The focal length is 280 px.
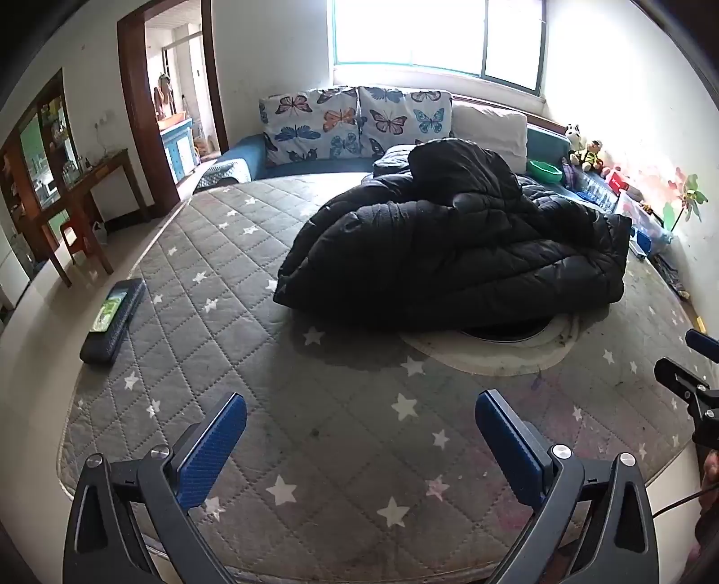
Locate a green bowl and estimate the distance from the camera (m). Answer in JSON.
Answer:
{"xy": [543, 170], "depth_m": 1.727}

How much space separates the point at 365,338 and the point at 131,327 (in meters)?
0.38

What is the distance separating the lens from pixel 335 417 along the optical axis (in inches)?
10.37

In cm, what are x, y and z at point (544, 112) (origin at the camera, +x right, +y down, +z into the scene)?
(237.9, -253.6, 225.7)

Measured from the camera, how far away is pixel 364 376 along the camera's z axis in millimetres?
295

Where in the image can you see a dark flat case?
(117, 320)

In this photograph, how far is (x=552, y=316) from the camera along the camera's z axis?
0.32 meters

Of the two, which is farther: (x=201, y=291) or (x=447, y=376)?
(x=201, y=291)

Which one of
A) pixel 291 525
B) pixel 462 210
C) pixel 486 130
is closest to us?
pixel 291 525

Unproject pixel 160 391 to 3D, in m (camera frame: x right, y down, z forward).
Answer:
(-0.252, 0.104, 0.269)

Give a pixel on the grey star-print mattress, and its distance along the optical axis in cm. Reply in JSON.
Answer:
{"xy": [251, 314], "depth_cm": 35.3}

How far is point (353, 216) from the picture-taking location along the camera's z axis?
27.5 centimetres

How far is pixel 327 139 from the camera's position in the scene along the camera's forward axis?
5.427ft

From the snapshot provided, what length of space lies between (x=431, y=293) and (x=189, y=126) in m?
4.24

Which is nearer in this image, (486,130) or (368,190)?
(368,190)

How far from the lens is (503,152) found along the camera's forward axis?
178.0cm

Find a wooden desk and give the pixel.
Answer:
(85,197)

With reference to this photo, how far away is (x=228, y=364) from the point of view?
30.2cm

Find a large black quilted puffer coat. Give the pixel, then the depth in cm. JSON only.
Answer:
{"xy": [454, 251], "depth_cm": 29.9}

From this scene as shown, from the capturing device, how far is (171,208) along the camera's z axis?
2324 mm

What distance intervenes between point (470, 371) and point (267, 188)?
2.030ft

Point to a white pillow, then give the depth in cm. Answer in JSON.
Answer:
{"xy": [490, 130], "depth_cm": 168.6}

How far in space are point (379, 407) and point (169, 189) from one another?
3124 millimetres
